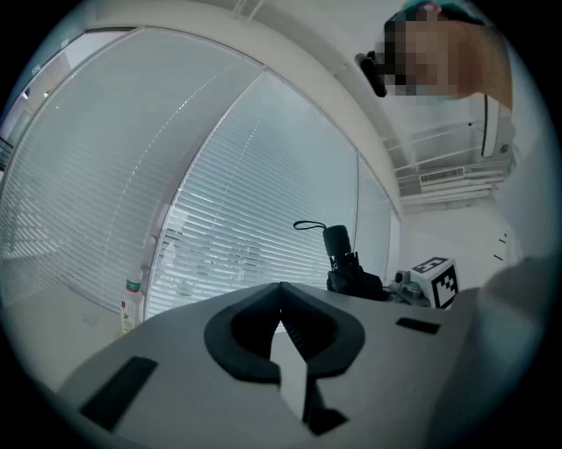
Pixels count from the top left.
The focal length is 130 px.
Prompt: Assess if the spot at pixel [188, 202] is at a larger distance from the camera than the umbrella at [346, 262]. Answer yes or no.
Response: Yes.

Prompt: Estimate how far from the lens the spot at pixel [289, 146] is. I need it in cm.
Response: 64.6 centimetres.

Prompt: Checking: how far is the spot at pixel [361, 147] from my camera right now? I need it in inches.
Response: 47.1 inches.

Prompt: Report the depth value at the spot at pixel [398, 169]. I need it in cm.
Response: 212.0 centimetres.

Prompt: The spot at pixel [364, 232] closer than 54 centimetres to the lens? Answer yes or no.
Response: No.

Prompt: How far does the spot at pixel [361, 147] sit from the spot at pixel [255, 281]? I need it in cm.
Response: 159.5 centimetres.

